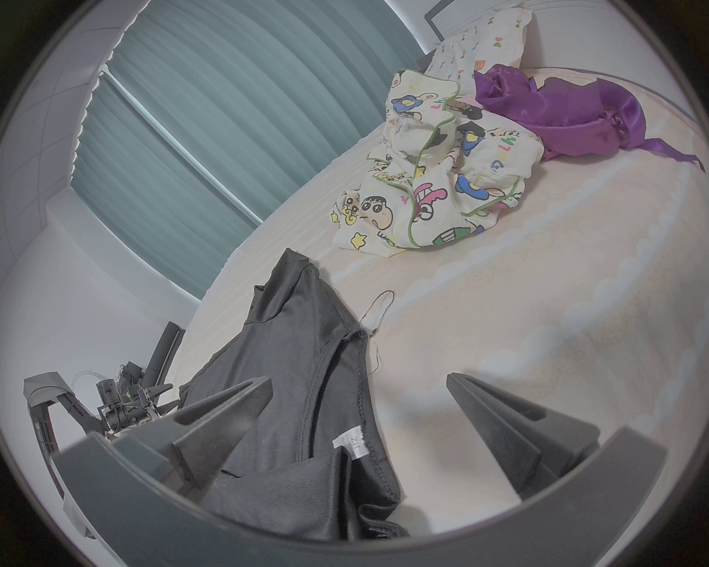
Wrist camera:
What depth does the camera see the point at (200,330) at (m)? Approximately 0.620 meters
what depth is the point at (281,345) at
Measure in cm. Approximately 21.7 centimeters
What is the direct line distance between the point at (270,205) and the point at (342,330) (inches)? Approximately 63.8 inches
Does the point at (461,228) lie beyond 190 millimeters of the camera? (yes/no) No
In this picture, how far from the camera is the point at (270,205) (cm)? Approximately 145.3 centimeters
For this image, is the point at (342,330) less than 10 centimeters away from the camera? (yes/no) No
